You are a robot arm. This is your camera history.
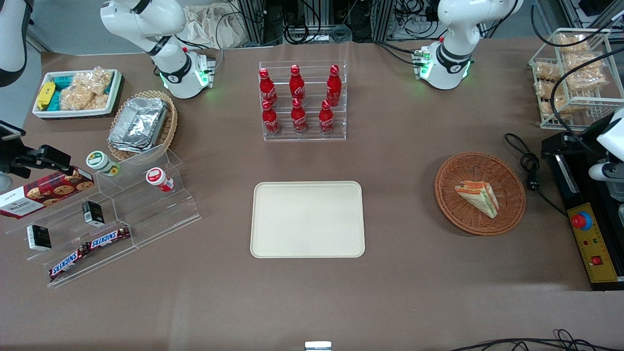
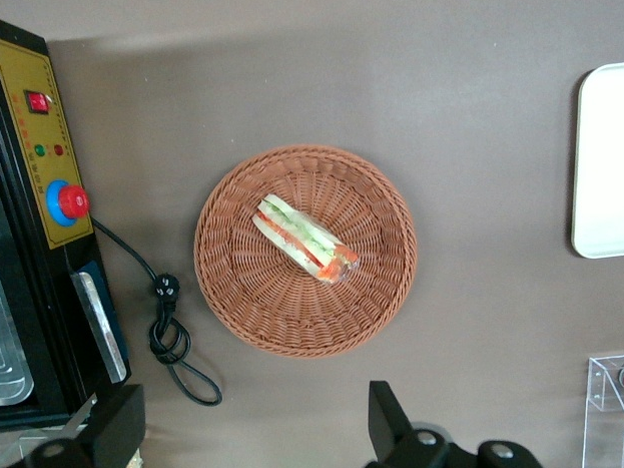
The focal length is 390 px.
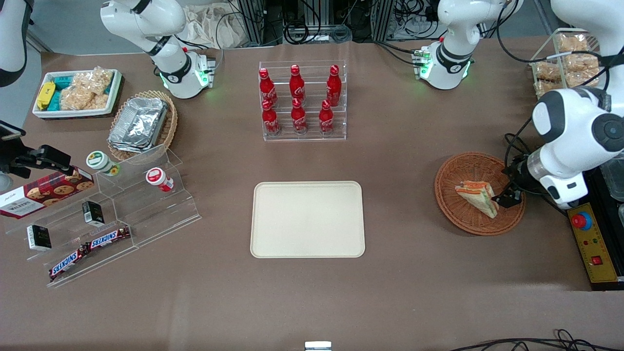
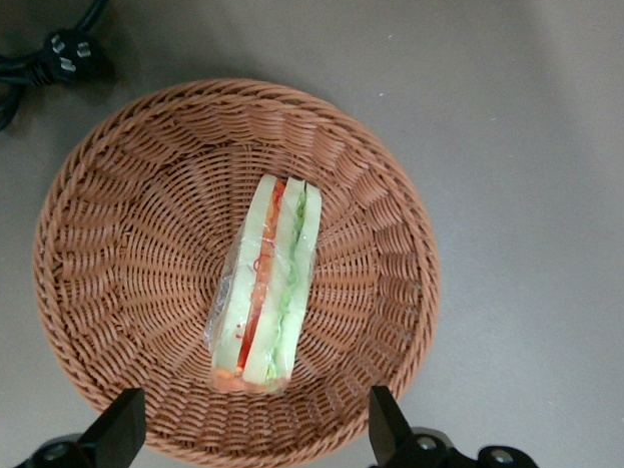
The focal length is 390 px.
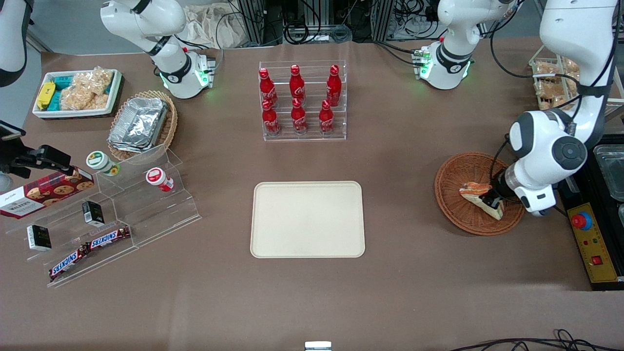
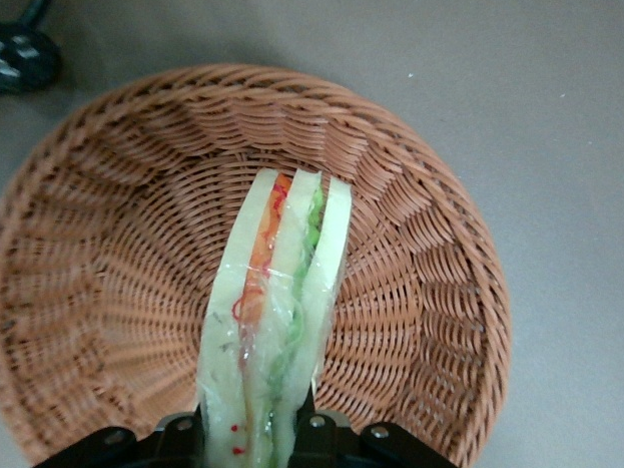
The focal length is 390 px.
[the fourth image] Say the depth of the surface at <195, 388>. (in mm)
The estimated depth of the surface at <195, 388> from the camera is 334 millimetres.
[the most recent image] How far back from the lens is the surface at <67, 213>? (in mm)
The range from the camera to the surface at <67, 213> is 220 millimetres.
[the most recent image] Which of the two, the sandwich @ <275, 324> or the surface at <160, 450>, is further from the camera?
Of the sandwich @ <275, 324> and the surface at <160, 450>, the one with the larger depth is the sandwich @ <275, 324>.
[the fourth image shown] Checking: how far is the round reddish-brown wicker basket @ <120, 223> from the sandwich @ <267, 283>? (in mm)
The sandwich @ <267, 283> lies at a distance from the round reddish-brown wicker basket @ <120, 223> of about 150 millimetres.
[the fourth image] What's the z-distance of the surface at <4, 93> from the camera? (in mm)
The distance from the camera to the surface at <4, 93> is 302 millimetres.
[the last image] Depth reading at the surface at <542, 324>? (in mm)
The camera sees the surface at <542, 324> at a depth of 256 millimetres.
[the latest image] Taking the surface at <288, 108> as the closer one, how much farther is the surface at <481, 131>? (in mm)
The surface at <481, 131> sits deeper in the scene than the surface at <288, 108>, by 41 millimetres.
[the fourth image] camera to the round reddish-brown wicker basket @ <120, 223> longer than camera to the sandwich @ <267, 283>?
yep
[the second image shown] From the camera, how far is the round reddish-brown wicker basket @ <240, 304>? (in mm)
The round reddish-brown wicker basket @ <240, 304> sits 555 millimetres from the camera.
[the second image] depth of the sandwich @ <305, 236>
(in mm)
The depth of the sandwich @ <305, 236> is 473 millimetres.
